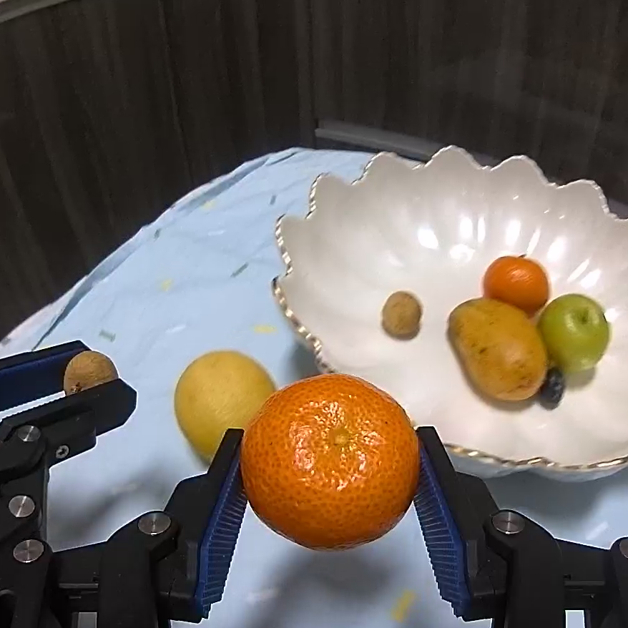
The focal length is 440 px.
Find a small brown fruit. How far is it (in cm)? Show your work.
Position in the image: (403, 310)
Edges: (401, 291), (401, 338)
Span in pixels = 338 - 291 = 47 px
True span ≈ 2.9 cm
Distance from the camera = focal length × true span / span in pixels = 440 × 2.9 / 47 = 27.1 cm
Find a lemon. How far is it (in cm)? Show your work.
Position in the image: (221, 390)
Edges: (181, 430), (253, 359)
Span in pixels = √((253 - 181)² + (430 - 359)²) = 101 px
True span ≈ 5.0 cm
Distance from the camera = focal length × true span / span in pixels = 440 × 5.0 / 101 = 21.8 cm
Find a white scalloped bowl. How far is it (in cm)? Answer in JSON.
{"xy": [423, 229], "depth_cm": 34.4}
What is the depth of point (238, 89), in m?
0.768
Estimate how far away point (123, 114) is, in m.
0.774
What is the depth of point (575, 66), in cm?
44.4
